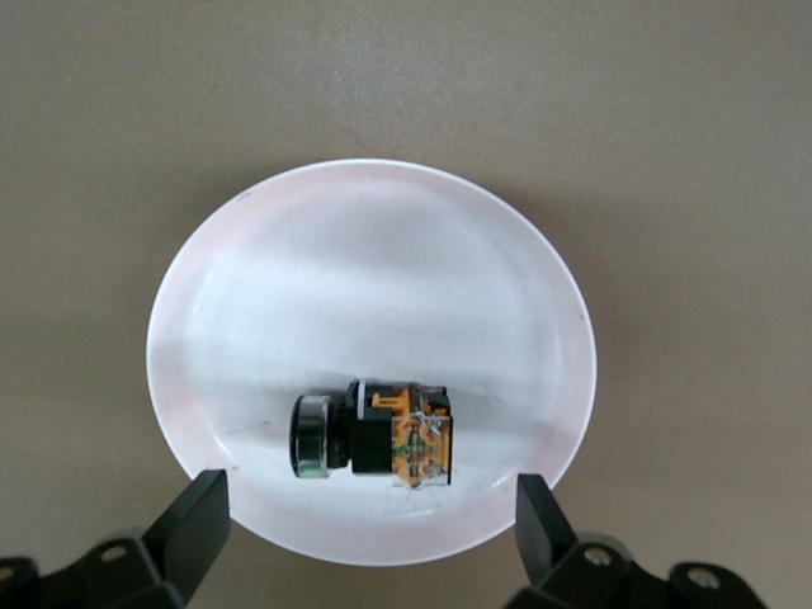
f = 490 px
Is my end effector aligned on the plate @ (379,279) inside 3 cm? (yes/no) No.
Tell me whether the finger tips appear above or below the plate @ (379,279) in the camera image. Below.
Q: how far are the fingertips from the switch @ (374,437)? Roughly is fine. Roughly 0.03 m.
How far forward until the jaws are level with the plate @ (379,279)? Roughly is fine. Roughly 0.05 m.
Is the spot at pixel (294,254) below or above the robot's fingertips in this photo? Above.
